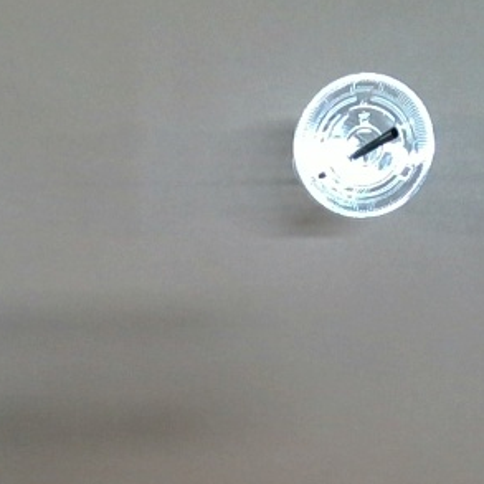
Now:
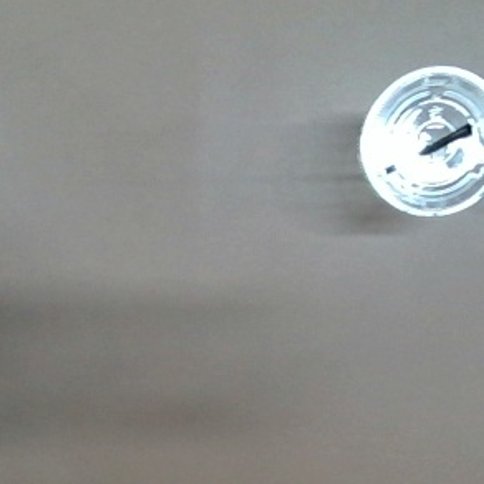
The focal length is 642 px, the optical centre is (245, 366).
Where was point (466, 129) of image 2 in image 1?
[392, 133]
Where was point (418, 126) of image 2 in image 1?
[348, 130]
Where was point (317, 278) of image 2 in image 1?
[258, 280]
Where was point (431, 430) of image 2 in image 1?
[373, 426]
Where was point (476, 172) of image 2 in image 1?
[404, 175]
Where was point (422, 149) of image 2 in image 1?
[352, 153]
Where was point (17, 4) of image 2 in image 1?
out of view
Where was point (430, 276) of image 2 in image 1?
[367, 277]
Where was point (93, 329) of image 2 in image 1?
[36, 334]
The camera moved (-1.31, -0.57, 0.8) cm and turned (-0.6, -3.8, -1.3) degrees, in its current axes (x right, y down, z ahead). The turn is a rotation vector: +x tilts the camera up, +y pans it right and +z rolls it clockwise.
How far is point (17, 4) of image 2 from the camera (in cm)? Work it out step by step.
In image 1: out of view, so can't triangulate
Depth ≈ 56.5 cm
